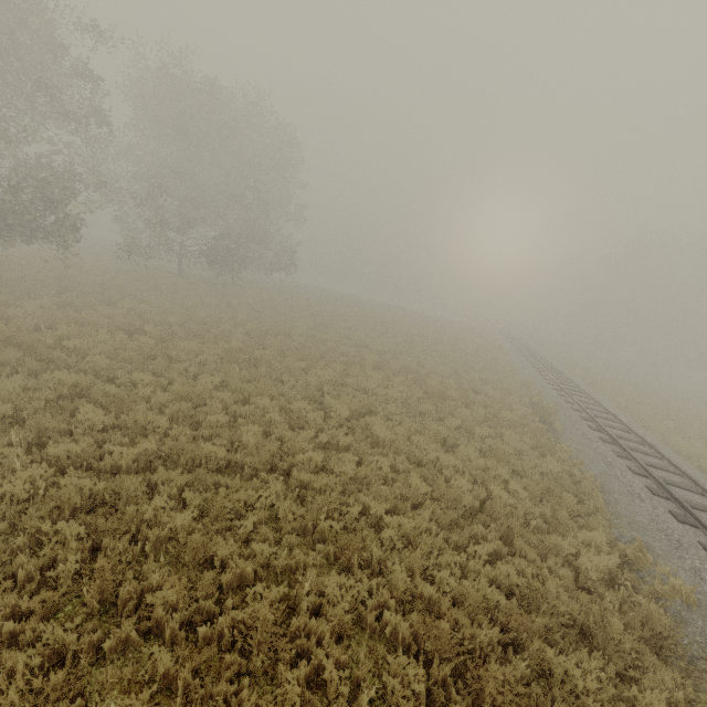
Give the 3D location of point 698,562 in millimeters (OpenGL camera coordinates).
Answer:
(7328, -4444, -7504)

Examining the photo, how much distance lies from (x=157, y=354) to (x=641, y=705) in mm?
13975

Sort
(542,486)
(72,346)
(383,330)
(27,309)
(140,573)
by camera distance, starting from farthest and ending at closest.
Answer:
(383,330) → (27,309) → (72,346) → (542,486) → (140,573)

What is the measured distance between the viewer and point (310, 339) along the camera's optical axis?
65.4 ft

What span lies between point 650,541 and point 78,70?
27.4 m

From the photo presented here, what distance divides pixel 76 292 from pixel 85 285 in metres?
3.24

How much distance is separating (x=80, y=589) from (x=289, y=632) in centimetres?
269

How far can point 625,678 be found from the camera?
5.31 metres

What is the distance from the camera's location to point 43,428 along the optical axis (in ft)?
23.7

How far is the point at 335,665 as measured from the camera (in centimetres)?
451

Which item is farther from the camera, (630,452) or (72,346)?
(630,452)

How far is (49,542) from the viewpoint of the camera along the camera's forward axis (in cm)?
529

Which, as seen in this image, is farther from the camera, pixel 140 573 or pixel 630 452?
pixel 630 452

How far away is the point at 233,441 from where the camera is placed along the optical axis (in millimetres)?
8398

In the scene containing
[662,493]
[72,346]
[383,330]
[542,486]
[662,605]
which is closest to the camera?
[662,605]

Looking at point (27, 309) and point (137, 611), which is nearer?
point (137, 611)

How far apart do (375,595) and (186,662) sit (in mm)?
2706

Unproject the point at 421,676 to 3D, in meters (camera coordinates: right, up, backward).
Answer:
(0.82, -3.92, -4.29)

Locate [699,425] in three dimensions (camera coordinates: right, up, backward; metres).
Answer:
(20.82, -4.35, -21.25)

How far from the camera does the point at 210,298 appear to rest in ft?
77.3

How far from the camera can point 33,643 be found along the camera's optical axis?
3.99 metres

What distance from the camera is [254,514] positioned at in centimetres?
645
